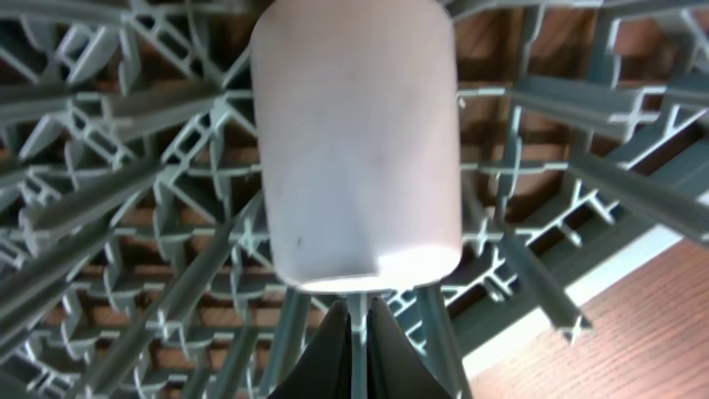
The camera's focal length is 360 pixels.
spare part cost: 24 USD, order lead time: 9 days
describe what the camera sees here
A shiny, pale cup-like object sits among the prongs of a grey plastic dish rack, with black gripper tips at the bottom edge.
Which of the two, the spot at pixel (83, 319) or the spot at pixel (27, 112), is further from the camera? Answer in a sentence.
I think the spot at pixel (83, 319).
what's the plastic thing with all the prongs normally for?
Holding dishes while they dry
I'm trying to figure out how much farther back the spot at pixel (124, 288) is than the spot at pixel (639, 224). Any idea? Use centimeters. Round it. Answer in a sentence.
The spot at pixel (124, 288) sits 3 cm further back.
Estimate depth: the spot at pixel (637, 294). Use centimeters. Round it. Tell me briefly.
Somewhere near 24 cm.
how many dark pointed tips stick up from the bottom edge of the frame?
Two
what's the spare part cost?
The spare part costs 24 USD.
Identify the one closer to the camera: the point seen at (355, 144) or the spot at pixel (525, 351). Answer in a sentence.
The nearer one is the point seen at (355, 144).
